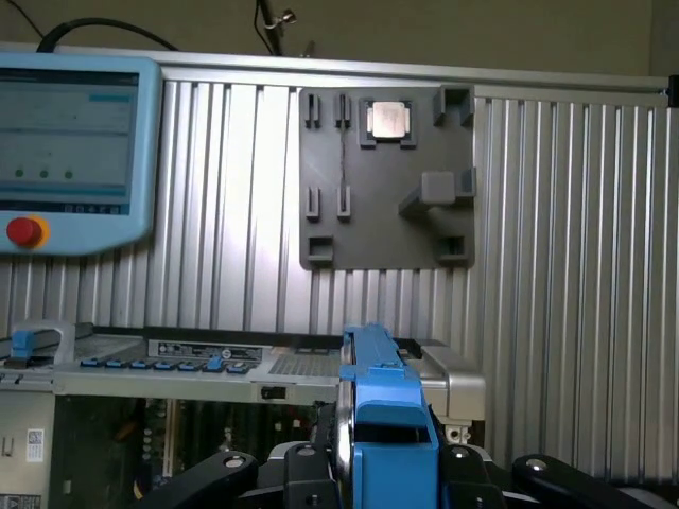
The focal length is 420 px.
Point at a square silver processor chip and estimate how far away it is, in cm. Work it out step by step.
Position in the image: (387, 116)
Opposite edges: (367, 120), (410, 120)
Size in the image = 410 - 367 = 43 px
Physical size ≈ 4.9 cm
Distance from the camera = focal length × physical size / size in the image = 420 × 4.9 / 43 = 47.9 cm
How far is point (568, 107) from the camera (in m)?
0.508
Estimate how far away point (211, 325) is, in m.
0.488
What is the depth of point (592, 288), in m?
0.501
